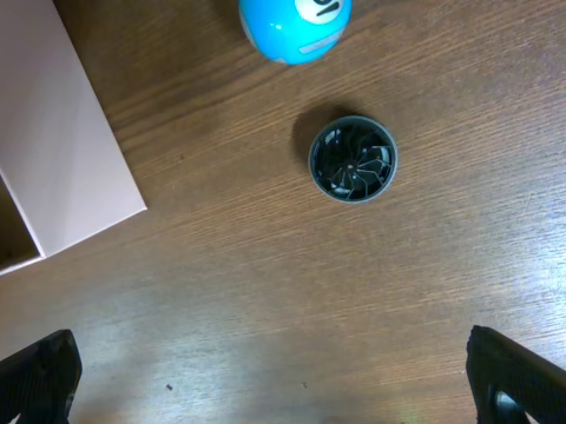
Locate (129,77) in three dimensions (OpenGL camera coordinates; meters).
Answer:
(-0.115, 0.101, -0.278)

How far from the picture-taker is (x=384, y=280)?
10.94 inches

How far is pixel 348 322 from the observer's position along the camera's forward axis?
11.61 inches

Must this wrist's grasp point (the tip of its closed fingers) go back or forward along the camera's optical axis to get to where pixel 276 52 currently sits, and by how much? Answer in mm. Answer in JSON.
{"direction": "forward", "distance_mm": 115}

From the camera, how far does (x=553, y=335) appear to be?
26.1cm

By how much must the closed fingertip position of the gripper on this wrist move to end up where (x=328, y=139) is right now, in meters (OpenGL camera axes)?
(0.033, 0.079, -0.141)

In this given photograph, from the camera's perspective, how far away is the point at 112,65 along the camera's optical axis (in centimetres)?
27.9

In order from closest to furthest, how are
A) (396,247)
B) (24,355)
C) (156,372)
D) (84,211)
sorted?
1. (24,355)
2. (84,211)
3. (396,247)
4. (156,372)

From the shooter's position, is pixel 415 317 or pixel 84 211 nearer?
pixel 84 211

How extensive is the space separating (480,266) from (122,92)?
28.4 cm

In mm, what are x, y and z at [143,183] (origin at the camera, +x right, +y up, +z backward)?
(-113, 23, -302)

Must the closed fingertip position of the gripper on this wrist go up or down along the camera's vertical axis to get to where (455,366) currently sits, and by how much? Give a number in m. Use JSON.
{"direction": "down", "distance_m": 0.079}

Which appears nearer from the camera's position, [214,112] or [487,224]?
[487,224]

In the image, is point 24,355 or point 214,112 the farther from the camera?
point 214,112

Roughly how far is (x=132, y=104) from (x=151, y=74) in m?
0.028

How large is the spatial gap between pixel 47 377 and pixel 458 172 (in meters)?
0.238

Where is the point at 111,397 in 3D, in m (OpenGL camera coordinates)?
(-0.179, -0.194, -0.388)

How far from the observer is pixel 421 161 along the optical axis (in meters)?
0.248

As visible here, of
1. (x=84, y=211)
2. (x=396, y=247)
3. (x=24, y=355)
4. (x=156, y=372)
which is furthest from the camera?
(x=156, y=372)

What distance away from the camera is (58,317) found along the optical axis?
1.222ft

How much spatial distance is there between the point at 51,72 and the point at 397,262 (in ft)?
0.908

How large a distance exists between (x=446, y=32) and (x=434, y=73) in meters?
0.023

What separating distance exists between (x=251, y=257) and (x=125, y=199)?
0.350ft

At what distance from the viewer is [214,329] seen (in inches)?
12.92

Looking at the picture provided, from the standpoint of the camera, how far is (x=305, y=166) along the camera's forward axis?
26.7 centimetres

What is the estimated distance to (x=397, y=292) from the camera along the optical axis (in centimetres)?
27.8

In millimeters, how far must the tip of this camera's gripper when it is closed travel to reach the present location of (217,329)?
248
